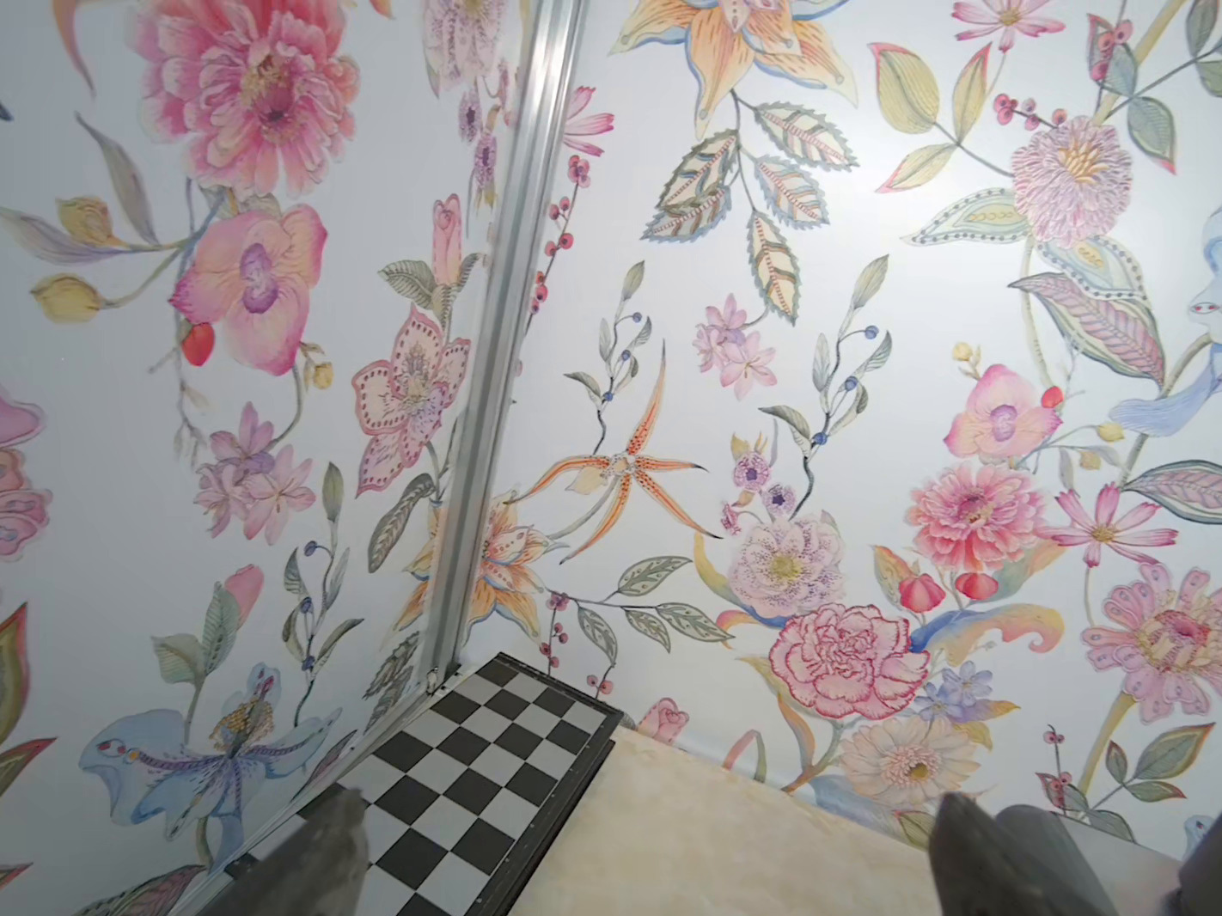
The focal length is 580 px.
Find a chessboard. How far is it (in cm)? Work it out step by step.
Location: (473, 782)
Edge pixels: (382, 744), (517, 897)
Size in the image = √((517 − 382)² + (897 − 744)²) = 204 px
Actual size ≈ 16.6 cm
Distance from the camera = focal length × actual size ÷ size in the image = 580 × 16.6 ÷ 204 = 47.2 cm
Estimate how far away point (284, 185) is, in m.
0.331
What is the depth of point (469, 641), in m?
0.704
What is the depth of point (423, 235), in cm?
45.7
